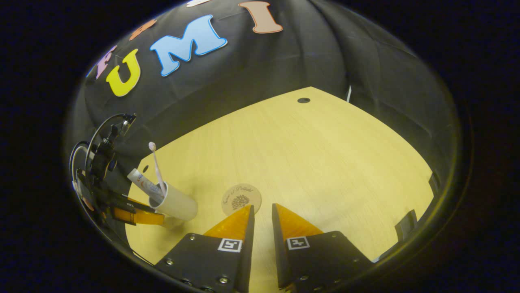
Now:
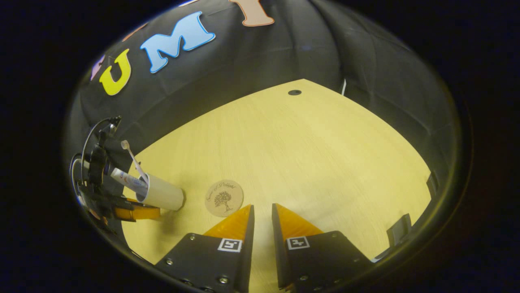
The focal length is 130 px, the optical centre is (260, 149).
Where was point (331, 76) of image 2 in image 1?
[337, 83]
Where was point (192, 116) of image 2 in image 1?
[202, 121]
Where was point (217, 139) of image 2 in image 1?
[231, 144]
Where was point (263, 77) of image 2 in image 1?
[273, 85]
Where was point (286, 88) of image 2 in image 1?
[295, 96]
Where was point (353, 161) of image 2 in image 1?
[362, 165]
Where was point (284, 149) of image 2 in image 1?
[298, 154]
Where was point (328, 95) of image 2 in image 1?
[335, 102]
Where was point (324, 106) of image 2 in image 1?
[333, 113]
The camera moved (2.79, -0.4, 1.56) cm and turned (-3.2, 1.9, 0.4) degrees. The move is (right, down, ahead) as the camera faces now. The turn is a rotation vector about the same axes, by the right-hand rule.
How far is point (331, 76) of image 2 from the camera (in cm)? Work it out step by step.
Match in image 1: (337, 83)
Lens distortion: too large to triangulate
Estimated depth ≈ 55.2 cm
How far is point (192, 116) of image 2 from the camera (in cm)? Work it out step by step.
Match in image 1: (202, 121)
Lens distortion: too large to triangulate
Estimated depth ≈ 58.5 cm
